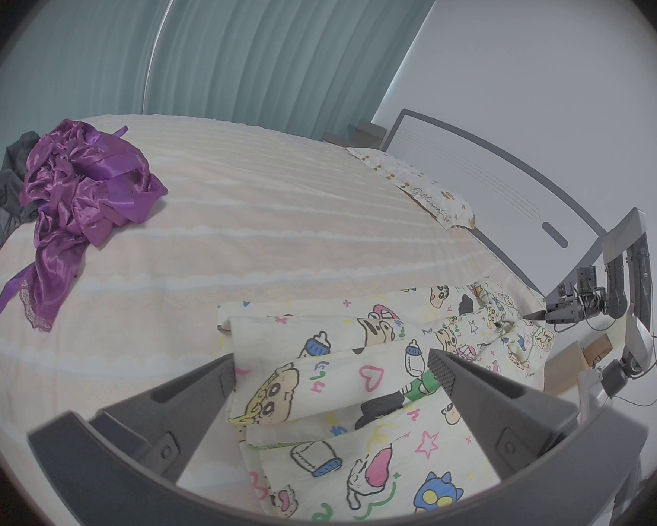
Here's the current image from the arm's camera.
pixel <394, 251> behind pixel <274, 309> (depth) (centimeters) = 17.4
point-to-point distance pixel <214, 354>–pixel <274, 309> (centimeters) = 6.4
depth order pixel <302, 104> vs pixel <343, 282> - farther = pixel <302, 104>
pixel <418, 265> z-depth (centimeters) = 34.2
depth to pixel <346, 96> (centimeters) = 123.2
